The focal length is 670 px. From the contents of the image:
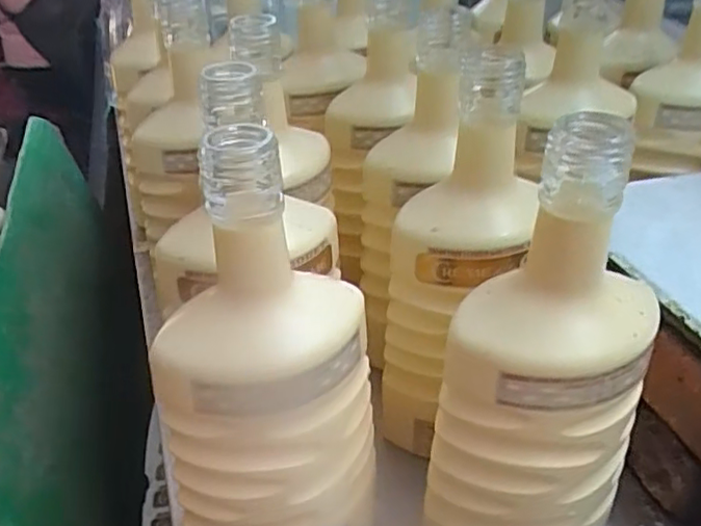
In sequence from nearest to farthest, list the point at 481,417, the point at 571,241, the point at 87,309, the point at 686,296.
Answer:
the point at 571,241, the point at 481,417, the point at 686,296, the point at 87,309

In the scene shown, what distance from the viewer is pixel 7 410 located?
55.4 cm

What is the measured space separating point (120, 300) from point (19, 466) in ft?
0.931

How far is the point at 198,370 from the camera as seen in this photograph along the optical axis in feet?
0.912

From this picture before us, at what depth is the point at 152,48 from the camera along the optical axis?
1.729 ft

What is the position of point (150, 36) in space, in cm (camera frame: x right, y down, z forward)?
(-15.3, -17.3, 51.8)

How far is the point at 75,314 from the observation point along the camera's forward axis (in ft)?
2.333

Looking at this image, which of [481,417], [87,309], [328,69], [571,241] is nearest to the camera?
[571,241]

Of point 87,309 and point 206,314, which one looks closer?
point 206,314

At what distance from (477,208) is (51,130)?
67.4cm

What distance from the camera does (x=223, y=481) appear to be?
30.7 cm

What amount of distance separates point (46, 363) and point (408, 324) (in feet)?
1.339

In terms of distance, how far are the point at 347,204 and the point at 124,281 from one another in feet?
1.371

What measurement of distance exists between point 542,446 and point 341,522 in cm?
11.4

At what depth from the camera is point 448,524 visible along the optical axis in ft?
1.134

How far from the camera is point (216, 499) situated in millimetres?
317

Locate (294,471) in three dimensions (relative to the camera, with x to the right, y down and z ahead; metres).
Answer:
(-0.026, 0.097, 0.308)

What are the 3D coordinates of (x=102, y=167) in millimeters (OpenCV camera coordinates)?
(-365, -140, 984)

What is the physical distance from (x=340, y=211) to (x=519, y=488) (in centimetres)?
27.3

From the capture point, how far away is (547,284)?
0.279 metres

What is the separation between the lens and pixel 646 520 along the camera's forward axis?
399 millimetres

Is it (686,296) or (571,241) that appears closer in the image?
(571,241)

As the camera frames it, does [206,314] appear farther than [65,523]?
No
